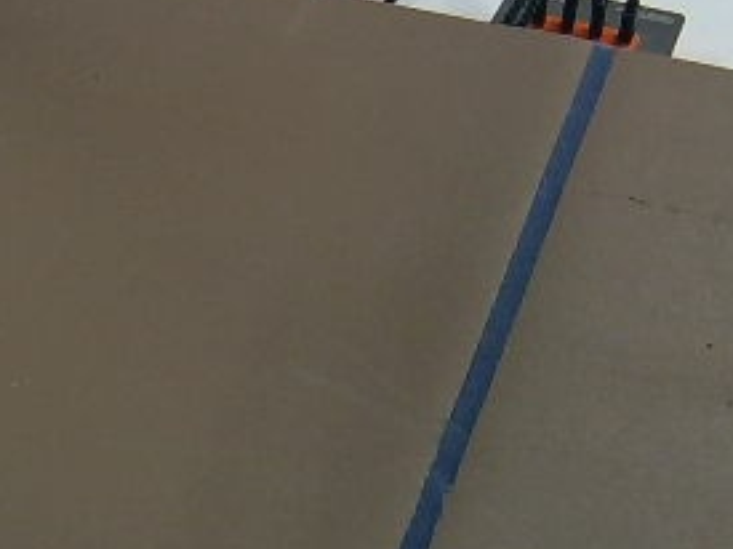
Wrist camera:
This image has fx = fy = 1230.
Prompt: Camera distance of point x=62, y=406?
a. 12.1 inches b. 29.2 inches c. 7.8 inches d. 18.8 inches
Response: d

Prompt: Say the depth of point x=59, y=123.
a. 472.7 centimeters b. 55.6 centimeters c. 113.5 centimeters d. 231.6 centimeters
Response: b

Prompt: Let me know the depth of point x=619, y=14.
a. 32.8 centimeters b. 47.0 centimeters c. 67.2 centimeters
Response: c

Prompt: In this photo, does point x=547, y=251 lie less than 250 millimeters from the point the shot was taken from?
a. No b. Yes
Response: a

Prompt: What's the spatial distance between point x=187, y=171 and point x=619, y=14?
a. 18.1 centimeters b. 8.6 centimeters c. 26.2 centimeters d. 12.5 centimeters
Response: c

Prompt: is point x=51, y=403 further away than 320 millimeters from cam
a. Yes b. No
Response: a

